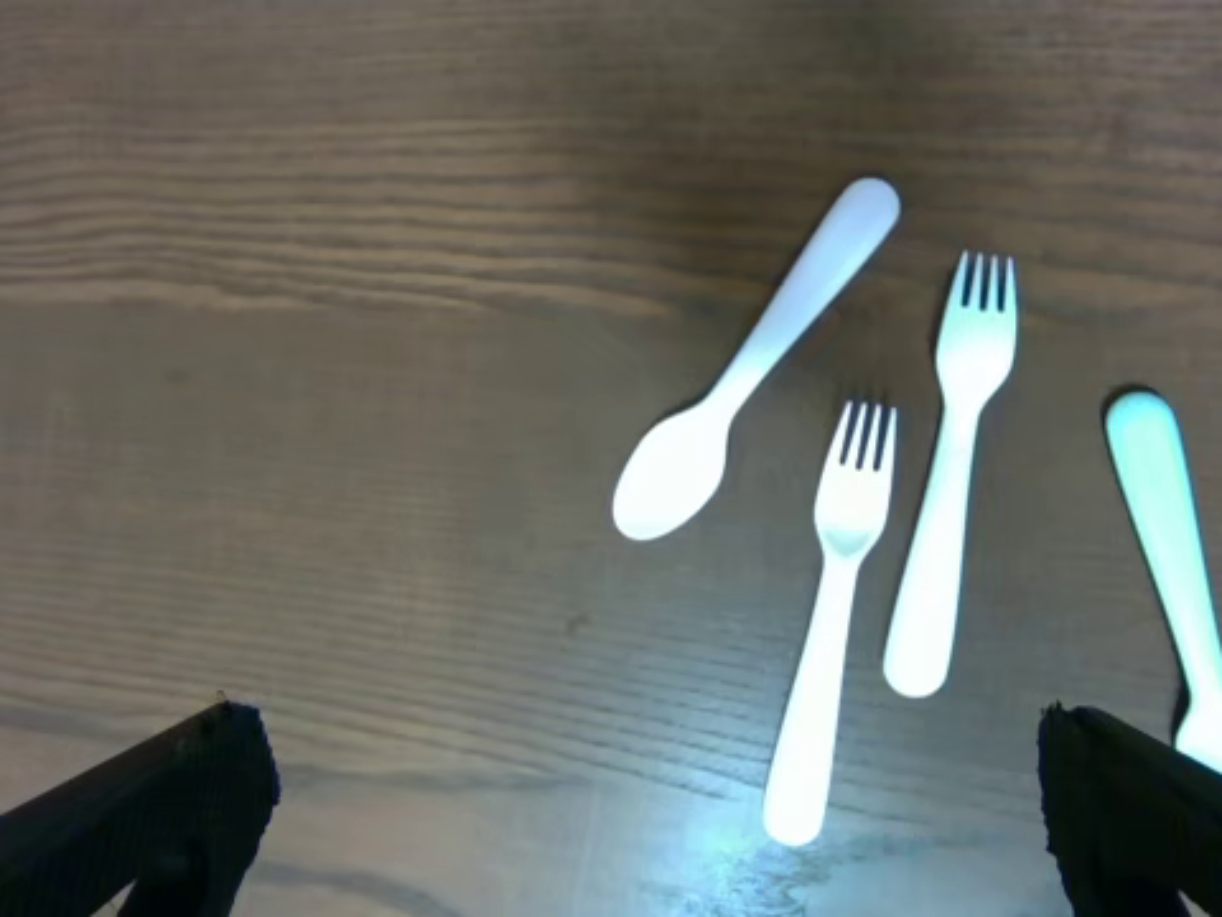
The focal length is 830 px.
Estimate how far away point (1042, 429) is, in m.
0.292
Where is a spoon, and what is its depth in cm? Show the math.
Position in the image: (670, 480)
Opposite edges: (625, 531), (896, 196)
Size in the image = sqrt((896 - 625)^2 + (531 - 196)^2) = 431 px
Physical size ≈ 16.0 cm
Depth = focal length * physical size / size in the image = 830 * 16.0 / 431 = 30.8 cm
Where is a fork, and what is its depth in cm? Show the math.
Position in the image: (856, 480)
Opposite edges: (793, 843), (870, 404)
Size in the image = sqrt((870 - 793)^2 + (843 - 404)^2) = 446 px
Physical size ≈ 16.2 cm
Depth = focal length * physical size / size in the image = 830 * 16.2 / 446 = 30.1 cm
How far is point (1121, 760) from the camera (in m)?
0.079
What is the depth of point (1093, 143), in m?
0.295
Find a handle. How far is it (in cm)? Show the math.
Position in the image: (800, 767)
Opposite edges: (788, 844), (836, 558)
Size in the image = sqrt((836 - 788)^2 + (844 - 558)^2) = 290 px
Physical size ≈ 10.6 cm
Depth = focal length * physical size / size in the image = 830 * 10.6 / 290 = 30.3 cm
